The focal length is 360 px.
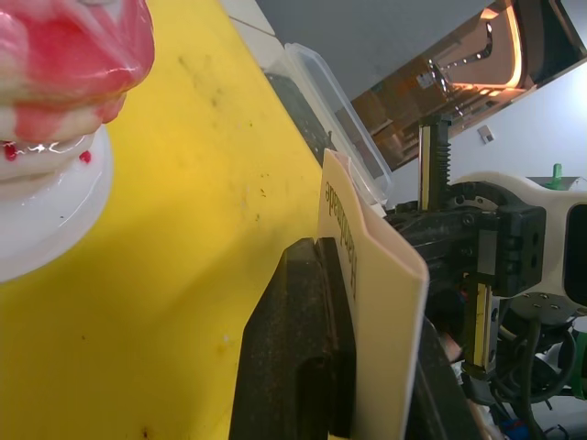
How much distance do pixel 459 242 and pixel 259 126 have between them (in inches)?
8.47

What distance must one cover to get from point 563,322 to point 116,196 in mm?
286

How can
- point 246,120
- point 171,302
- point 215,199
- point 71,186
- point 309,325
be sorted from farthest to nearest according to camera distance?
point 246,120, point 215,199, point 171,302, point 71,186, point 309,325

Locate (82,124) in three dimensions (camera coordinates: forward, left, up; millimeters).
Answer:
(98, 58, 26)

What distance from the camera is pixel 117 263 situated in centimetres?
14.1

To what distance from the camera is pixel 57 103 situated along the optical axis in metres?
0.09

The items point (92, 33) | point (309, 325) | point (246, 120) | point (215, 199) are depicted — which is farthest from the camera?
point (246, 120)

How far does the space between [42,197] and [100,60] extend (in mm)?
53

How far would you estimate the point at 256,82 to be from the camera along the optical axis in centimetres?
37.1

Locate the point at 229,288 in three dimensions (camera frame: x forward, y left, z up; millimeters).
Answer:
(187, 33, -35)

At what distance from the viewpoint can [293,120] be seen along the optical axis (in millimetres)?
415

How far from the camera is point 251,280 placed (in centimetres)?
20.6

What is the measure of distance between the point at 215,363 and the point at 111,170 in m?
0.09

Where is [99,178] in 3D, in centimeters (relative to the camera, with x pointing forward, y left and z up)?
(13.9, 7.5, 1.6)

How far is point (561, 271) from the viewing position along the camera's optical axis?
0.16 m

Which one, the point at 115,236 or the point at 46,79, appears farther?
the point at 115,236

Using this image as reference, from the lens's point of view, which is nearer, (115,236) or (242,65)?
(115,236)

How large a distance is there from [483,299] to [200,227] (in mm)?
137

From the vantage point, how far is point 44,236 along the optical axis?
0.375ft

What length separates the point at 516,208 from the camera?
5.71 inches

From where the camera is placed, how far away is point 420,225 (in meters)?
0.14

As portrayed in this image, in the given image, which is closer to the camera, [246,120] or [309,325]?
[309,325]

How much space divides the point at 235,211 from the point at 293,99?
22.7 cm
